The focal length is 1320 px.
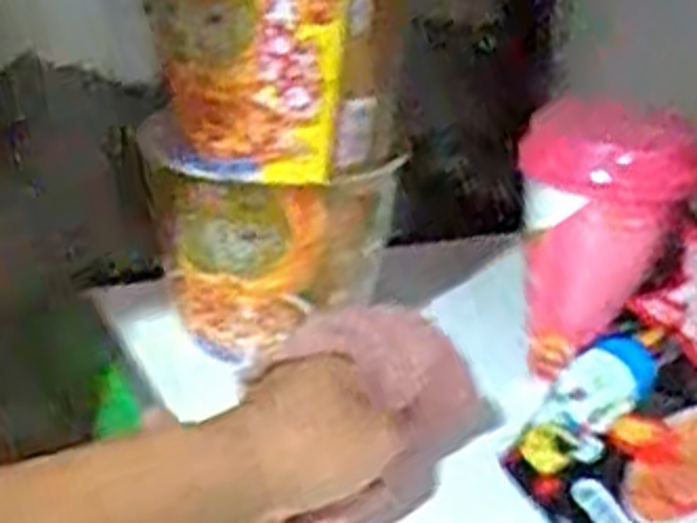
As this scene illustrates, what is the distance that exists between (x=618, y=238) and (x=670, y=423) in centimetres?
10.6

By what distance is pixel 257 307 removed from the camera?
0.64 m

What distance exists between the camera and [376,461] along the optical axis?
20.02 inches

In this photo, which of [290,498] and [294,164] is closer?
[290,498]

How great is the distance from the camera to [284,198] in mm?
608

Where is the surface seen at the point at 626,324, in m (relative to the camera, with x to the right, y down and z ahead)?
(0.117, 0.026, 0.560)

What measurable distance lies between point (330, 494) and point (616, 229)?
183 mm

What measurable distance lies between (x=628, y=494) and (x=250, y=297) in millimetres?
221

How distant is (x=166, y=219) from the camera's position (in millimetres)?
665

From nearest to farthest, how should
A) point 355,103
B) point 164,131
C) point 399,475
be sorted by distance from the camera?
point 399,475 → point 355,103 → point 164,131

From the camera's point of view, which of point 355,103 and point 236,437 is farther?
point 355,103

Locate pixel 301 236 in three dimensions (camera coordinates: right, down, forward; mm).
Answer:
(-22, -12, 619)

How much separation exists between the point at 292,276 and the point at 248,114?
0.09 meters

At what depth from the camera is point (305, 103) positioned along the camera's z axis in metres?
0.59

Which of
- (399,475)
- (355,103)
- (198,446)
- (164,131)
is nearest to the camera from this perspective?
(198,446)

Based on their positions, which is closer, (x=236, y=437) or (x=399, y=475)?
(x=236, y=437)

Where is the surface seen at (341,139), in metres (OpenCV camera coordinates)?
(-0.003, -0.055, 0.594)

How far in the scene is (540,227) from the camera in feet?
1.95

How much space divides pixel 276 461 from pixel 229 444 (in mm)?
22

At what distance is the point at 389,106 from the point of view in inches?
23.31

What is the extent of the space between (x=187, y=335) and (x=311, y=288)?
72 millimetres

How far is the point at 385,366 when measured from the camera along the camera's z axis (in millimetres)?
531

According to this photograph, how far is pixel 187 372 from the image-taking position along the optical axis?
2.211 ft
